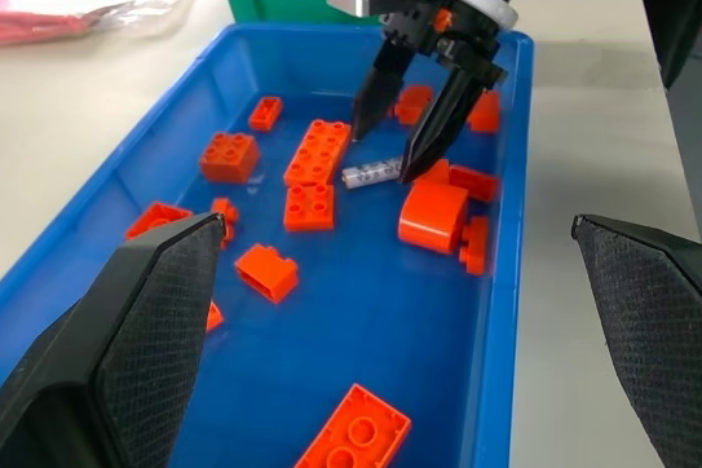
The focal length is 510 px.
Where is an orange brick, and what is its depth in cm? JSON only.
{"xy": [230, 157], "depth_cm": 32.5}
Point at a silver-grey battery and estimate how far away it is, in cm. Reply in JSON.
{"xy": [380, 171], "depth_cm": 31.8}
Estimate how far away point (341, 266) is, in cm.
28.0
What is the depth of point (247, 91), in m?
0.40
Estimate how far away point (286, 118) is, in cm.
38.0
